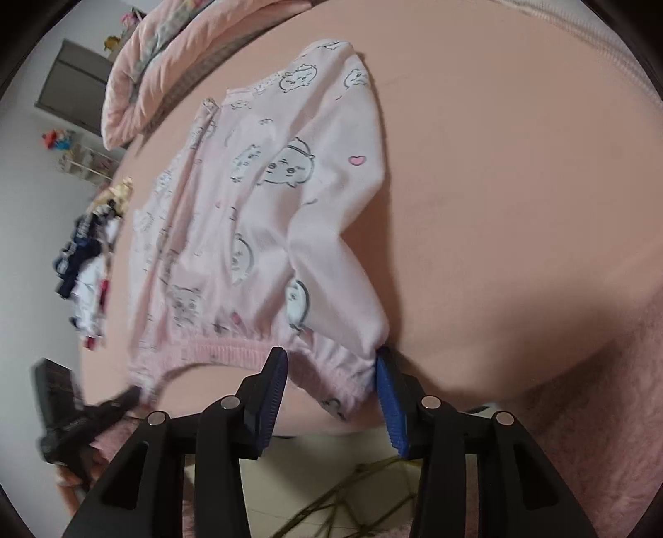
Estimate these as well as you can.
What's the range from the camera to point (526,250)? Maybe 3.9in.
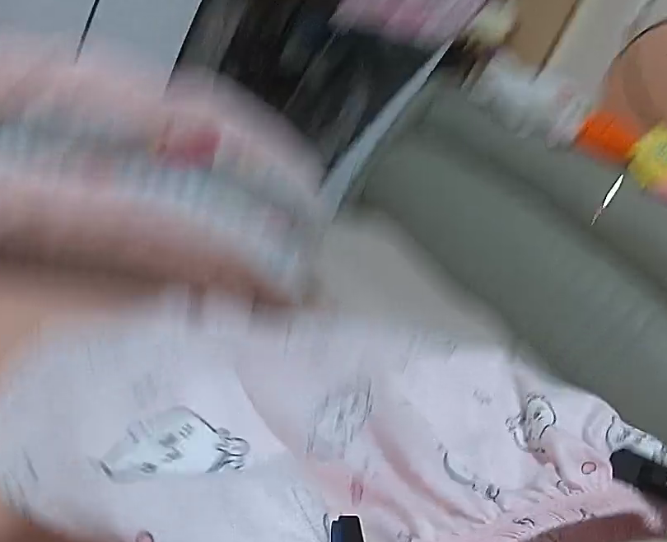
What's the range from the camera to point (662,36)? Maybe 48.4in.
